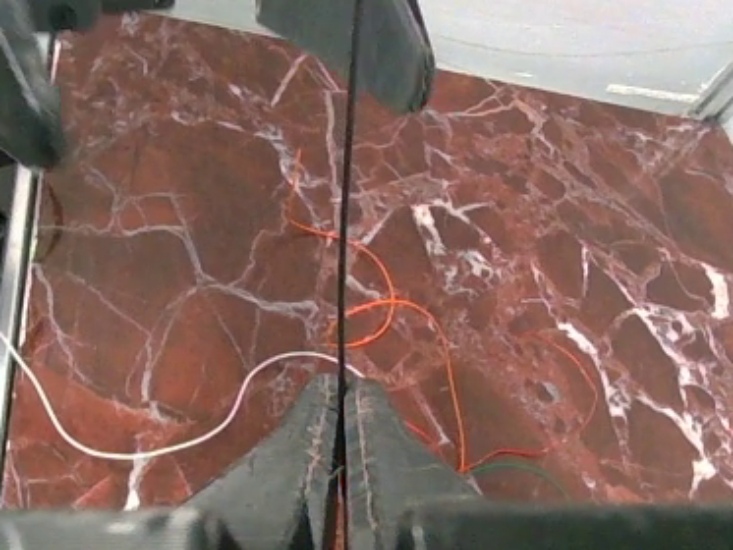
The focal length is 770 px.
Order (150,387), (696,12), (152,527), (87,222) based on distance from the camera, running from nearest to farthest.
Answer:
1. (152,527)
2. (150,387)
3. (87,222)
4. (696,12)

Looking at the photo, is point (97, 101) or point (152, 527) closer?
point (152, 527)

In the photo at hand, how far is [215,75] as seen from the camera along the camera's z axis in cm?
63.4

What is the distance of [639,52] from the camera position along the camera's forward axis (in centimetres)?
84.5

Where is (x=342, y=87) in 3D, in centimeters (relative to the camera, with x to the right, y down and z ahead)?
(-2.1, -16.4, 68.1)

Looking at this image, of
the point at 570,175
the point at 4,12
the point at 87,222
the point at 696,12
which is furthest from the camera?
the point at 696,12

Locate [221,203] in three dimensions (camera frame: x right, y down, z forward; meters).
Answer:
(-0.106, -0.052, 0.559)

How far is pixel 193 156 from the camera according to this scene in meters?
0.575

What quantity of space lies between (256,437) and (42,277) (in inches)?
6.56

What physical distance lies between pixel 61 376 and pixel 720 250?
1.953 feet

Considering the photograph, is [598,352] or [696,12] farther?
[696,12]

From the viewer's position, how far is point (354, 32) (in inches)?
6.96

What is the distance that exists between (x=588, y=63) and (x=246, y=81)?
40.3 centimetres

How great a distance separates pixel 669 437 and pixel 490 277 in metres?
0.179

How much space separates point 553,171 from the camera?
0.715 m

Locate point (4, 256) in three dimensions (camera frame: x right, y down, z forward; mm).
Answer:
(-224, -11, 470)

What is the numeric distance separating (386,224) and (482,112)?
0.193 m

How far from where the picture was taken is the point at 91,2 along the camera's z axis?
179 millimetres

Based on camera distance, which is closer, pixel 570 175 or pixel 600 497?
pixel 600 497

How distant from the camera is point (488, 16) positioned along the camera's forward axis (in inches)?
30.48

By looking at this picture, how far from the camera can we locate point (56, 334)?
457 mm

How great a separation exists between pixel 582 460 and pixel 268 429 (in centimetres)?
22.5

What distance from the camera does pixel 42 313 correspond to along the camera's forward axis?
1.513ft
